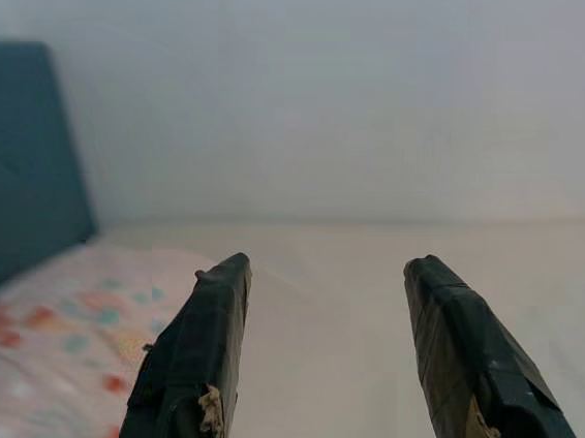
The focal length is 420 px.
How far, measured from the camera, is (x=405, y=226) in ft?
3.243

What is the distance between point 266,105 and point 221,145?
0.135 metres

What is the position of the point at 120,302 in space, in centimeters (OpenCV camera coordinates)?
(-22.9, 11.1, 55.5)

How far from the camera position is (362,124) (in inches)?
36.63

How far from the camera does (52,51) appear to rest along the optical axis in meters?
0.886

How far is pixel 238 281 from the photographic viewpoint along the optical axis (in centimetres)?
8.8

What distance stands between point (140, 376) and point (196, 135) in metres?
0.924

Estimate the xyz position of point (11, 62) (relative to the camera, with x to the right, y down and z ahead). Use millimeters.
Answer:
(-537, -299, 793)

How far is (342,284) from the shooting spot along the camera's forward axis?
2.617ft

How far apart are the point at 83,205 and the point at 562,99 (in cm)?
109.6

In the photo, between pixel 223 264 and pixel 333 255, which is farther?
pixel 333 255

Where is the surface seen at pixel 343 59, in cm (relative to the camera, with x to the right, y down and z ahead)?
(10.7, -33.3, 87.8)

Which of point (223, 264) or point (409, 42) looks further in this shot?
point (409, 42)

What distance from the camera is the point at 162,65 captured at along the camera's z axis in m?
0.889

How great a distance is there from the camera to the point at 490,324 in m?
0.074

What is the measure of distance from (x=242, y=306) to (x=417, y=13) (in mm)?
903

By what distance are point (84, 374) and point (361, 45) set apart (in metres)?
0.764

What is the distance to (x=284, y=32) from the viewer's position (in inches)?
33.87

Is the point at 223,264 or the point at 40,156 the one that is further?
the point at 40,156

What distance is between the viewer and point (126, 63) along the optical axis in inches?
35.04

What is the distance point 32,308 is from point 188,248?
379mm
